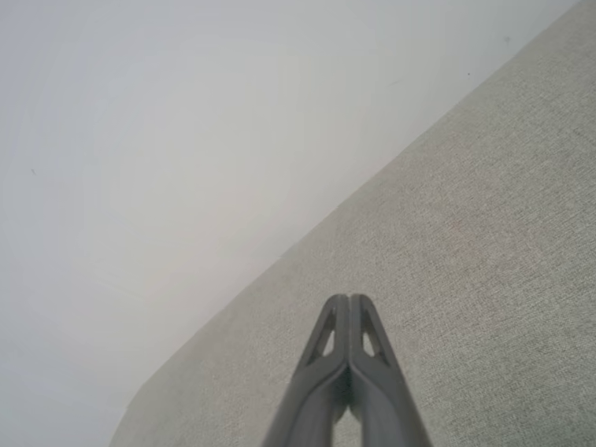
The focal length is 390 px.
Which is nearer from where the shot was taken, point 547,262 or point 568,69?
point 547,262

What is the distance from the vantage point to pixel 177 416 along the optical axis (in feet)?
1.314

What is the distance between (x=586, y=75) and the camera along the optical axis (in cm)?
25.7

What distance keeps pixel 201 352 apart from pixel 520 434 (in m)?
0.391

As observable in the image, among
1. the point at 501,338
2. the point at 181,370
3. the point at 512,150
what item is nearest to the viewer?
the point at 501,338

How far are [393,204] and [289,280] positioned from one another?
13.6 cm

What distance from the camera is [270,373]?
0.311 meters

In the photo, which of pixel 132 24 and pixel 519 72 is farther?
pixel 132 24

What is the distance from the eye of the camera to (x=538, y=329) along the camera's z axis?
6.52 inches

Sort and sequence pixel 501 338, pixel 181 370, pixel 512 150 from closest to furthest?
pixel 501 338 → pixel 512 150 → pixel 181 370

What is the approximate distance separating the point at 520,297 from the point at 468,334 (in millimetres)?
33

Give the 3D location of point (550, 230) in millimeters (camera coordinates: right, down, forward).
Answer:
(135, 3, 194)

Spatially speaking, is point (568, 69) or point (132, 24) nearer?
point (568, 69)

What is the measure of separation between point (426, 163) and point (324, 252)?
0.127m

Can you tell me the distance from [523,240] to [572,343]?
0.068m

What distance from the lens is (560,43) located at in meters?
0.315

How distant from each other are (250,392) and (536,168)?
27.3cm

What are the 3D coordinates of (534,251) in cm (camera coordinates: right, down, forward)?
(12.6, 1.4, 19.3)

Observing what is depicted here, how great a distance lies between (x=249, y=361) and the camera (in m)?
0.353

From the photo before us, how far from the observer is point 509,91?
1.062 feet

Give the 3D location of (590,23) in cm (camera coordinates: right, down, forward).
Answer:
(23.8, -16.5, 30.4)

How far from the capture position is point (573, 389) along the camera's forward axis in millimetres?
140

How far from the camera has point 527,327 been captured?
17.0 cm
